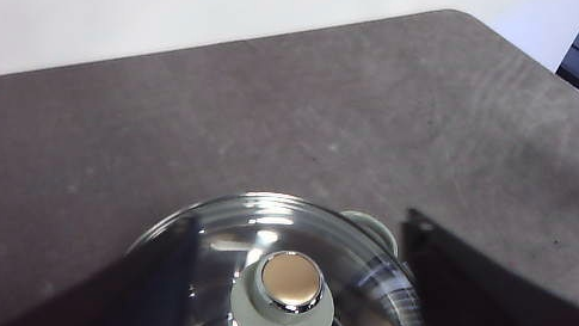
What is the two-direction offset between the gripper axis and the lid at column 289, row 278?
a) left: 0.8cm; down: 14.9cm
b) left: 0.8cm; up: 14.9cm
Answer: a
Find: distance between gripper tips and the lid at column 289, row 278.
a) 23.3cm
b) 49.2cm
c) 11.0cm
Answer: a
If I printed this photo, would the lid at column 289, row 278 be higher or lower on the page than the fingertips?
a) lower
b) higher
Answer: a
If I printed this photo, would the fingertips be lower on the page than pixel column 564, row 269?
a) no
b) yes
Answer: a
